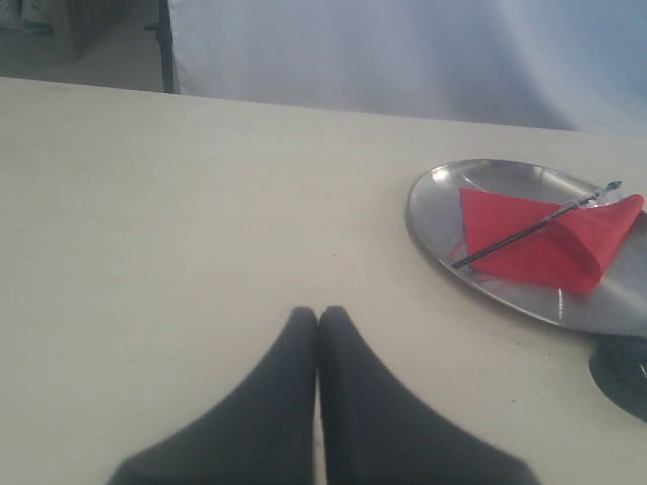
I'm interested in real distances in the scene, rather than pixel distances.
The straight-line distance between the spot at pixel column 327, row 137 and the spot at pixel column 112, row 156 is 9.6 in.
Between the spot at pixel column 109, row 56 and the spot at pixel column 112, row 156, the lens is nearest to the spot at pixel column 112, row 156.
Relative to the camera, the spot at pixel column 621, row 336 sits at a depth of 14.2 in.
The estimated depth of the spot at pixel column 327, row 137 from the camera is 24.0 in.
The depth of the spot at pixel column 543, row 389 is 13.1 in.
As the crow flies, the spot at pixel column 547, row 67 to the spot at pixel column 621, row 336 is 30.7 in.
